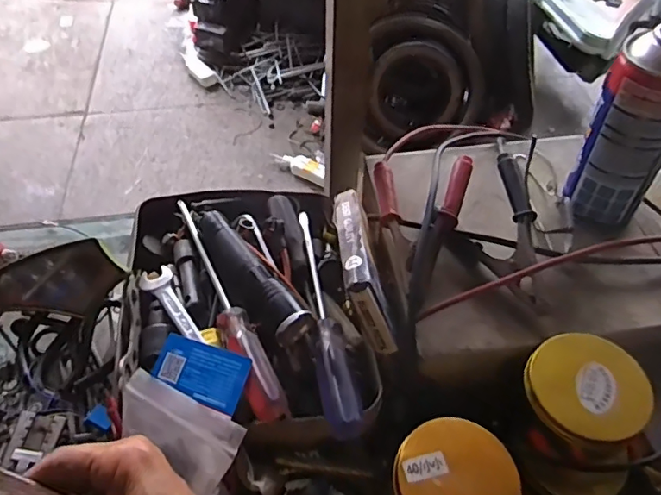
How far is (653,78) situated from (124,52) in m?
2.639

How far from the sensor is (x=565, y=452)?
388 millimetres

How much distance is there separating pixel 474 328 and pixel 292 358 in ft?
0.485

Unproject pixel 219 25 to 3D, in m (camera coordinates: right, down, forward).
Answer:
(-0.537, -1.077, 2.578)

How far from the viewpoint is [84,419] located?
1.403ft

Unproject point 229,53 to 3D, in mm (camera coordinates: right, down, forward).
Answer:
(-492, -939, 2579)

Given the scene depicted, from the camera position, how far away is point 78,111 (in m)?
2.318

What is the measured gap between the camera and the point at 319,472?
40.3 centimetres

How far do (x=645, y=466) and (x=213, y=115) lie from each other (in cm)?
222.0

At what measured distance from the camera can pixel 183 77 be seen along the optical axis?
2.479 m

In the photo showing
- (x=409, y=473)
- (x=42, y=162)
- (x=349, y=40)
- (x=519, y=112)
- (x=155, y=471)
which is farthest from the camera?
(x=519, y=112)

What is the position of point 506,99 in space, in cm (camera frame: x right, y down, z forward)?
(80.7, -67.7, 243.3)

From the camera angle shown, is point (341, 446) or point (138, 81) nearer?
point (341, 446)

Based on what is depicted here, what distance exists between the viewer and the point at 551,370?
0.398 m

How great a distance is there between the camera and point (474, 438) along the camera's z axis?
0.378 m

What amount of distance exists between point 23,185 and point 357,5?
195.5cm

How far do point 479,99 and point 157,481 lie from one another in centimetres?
227.6

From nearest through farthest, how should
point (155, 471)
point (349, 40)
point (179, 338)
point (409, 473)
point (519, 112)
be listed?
1. point (155, 471)
2. point (409, 473)
3. point (179, 338)
4. point (349, 40)
5. point (519, 112)

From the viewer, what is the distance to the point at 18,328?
1.588 ft

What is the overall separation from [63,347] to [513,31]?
7.350 ft

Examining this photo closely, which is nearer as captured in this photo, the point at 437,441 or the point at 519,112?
the point at 437,441

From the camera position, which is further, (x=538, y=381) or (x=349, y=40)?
(x=349, y=40)

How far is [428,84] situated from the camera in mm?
2198
